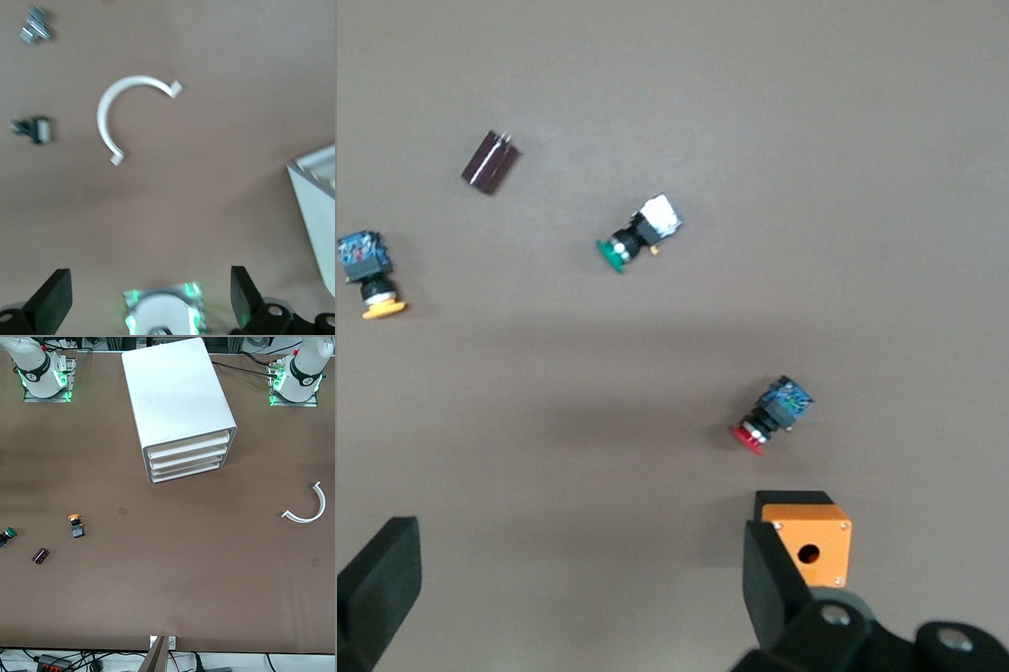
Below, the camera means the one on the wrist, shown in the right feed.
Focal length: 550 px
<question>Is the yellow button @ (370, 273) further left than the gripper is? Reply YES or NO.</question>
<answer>YES</answer>
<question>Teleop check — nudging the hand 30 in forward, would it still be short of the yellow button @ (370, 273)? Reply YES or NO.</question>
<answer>NO</answer>
